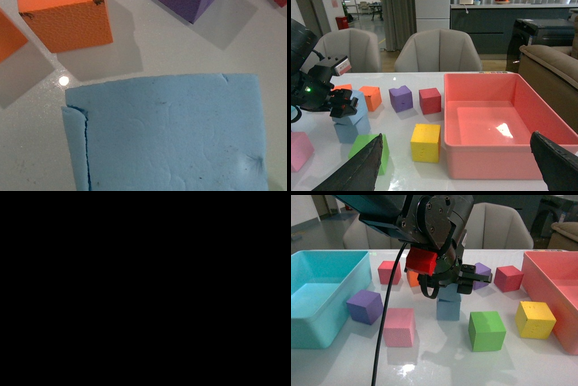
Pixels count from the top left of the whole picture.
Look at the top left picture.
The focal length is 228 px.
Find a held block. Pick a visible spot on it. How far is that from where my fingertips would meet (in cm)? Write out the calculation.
Where the fingertips would meet: pixel (155, 166), depth ~ 10.2 cm
Held block: pixel (172, 167), depth ~ 6.2 cm
Forward = object depth - fingertip depth = 6.2 - 10.2 = -4.0 cm
Right of the fingertips ~ 0.1 cm
Down from the fingertips ~ -0.8 cm
Distance = sqrt(forward**2 + right**2 + down**2) = sqrt((-4.0)**2 + 0.1**2 + (-0.8)**2) = 4.1 cm
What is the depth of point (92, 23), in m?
0.181
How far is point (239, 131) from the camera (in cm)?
6.4
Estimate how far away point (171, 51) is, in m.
0.218
